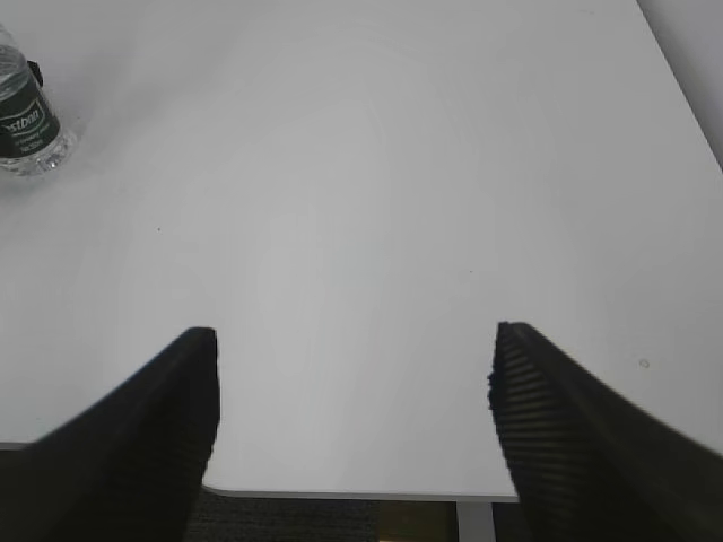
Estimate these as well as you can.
Pixel (556, 417) is at a depth of 8.9 cm.
Between pixel (670, 438) and pixel (26, 66), the one that lies farther from the camera is pixel (26, 66).
Of pixel (110, 272) and pixel (690, 58), the one with the larger depth is pixel (690, 58).
Between pixel (26, 66) and pixel (556, 417), the distance is 47.1 cm.
The distance between the lens and pixel (620, 309) is 40.4 cm.
Looking through the camera, pixel (403, 482) is about 33.3 cm away.
